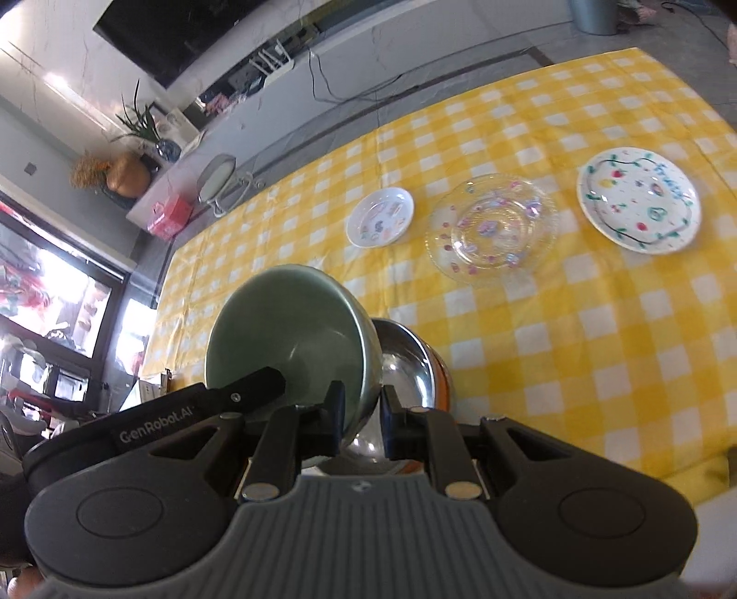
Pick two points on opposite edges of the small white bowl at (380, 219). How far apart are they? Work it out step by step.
True size ≈ 9.5 cm
Opposite edges: (347, 235), (413, 202)
Size in pixels = sqrt((413 - 347)^2 + (235 - 202)^2) = 74 px
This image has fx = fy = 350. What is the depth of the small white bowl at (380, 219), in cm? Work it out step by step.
Distance = focal length * true size / size in pixels = 350 * 9.5 / 74 = 44.9 cm
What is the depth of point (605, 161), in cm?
28.5
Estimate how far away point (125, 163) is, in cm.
177.7
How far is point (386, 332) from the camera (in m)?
0.253
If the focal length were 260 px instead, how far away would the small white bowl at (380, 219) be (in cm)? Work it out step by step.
Distance = focal length * true size / size in pixels = 260 * 9.5 / 74 = 33.4 cm
